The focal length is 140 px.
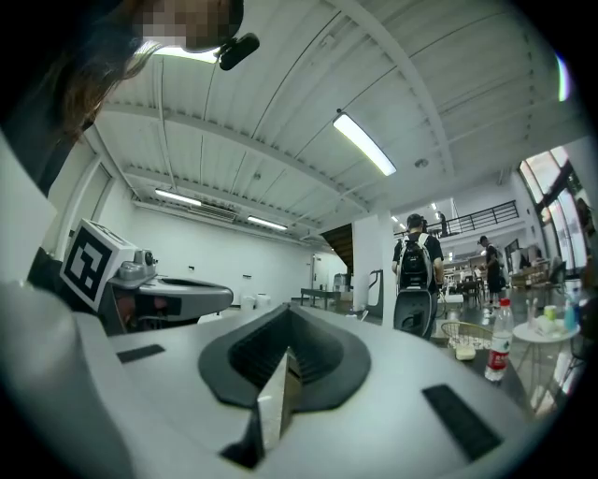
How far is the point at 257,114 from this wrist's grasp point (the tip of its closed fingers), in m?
2.02

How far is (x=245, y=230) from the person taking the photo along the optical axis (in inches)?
171.88

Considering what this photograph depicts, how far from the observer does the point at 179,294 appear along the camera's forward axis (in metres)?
0.11

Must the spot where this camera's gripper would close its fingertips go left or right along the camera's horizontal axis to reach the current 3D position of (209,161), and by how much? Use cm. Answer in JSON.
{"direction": "left", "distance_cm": 146.9}

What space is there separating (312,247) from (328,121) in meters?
4.45

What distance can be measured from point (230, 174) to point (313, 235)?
3.12 metres

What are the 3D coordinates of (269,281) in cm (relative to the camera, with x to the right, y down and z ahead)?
(-83.4, 146.8, 463.2)

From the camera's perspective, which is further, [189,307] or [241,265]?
[241,265]

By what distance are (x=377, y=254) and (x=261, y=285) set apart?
11.817ft

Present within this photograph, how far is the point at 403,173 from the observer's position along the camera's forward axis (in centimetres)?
197.0

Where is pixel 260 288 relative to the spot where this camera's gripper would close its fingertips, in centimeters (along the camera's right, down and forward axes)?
(-111.0, 161.9, 432.4)

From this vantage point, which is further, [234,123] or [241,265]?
[241,265]

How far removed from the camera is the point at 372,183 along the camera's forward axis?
7.802 feet

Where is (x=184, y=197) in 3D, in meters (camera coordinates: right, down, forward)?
(-2.408, -0.881, 2.582)

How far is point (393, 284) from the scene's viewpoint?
2163mm

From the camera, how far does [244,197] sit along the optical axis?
3193mm

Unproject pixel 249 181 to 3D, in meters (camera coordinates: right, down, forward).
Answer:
(-0.903, -1.121, 2.644)

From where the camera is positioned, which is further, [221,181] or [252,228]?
[252,228]

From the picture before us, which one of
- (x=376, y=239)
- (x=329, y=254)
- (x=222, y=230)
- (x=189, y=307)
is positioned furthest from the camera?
(x=329, y=254)

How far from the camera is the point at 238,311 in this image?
3.69 metres

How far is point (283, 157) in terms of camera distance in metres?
1.91

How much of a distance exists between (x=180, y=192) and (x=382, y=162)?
4.22m

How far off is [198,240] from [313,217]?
347.5cm

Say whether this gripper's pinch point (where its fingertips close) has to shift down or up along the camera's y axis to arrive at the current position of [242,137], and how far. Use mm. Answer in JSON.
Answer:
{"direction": "up", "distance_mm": 1396}

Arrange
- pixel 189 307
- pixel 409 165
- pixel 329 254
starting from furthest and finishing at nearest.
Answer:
pixel 329 254 > pixel 409 165 > pixel 189 307

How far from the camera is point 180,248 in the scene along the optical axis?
3.43m

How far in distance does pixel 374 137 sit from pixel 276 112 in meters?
1.29
